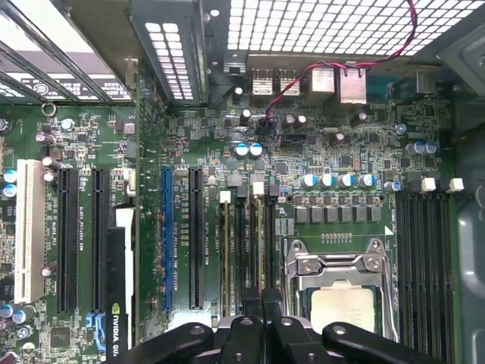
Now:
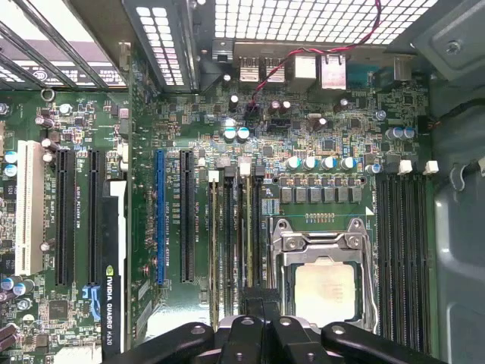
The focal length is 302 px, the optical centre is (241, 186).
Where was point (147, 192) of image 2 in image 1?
[155, 217]
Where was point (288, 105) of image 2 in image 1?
[303, 119]
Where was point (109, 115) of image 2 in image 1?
[114, 131]
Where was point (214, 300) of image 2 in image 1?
hidden
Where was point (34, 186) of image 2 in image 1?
[34, 207]
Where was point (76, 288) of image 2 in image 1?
[80, 314]
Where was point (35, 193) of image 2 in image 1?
[36, 214]
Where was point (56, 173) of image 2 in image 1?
[58, 193]
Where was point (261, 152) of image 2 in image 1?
[274, 168]
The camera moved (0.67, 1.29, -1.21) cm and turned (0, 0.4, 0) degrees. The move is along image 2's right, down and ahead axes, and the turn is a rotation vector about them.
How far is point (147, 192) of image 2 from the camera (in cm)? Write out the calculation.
Match in image 1: (155, 217)
Lens distortion: small
With the camera's turn undone = (155, 217) rotated by (0, -0.4, 0) degrees = (153, 217)
Parallax in y = 217 - 192 = 25 px
Pixels from centre = 217 - 186 = 31 px
Depth = (focal length * move down - pixels from centre * move ahead) / parallax = (302 * 1.29 - 31 * (-1.21)) / 25 = (389.58 - (-37.51)) / 25 = 427.09 / 25 = 17.1 cm
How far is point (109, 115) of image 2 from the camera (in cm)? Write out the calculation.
Match in image 1: (114, 131)
Lens distortion: small
With the camera's turn undone = (114, 131) rotated by (0, -0.4, 0) degrees = (112, 131)
Parallax in y = 131 - 115 = 16 px
Pixels from centre = 131 - 186 = -55 px
Depth = (focal length * move down - pixels from centre * move ahead) / parallax = (302 * 1.29 - (-55) * (-1.21)) / 16 = (389.58 - 66.55) / 16 = 323.03 / 16 = 20.2 cm
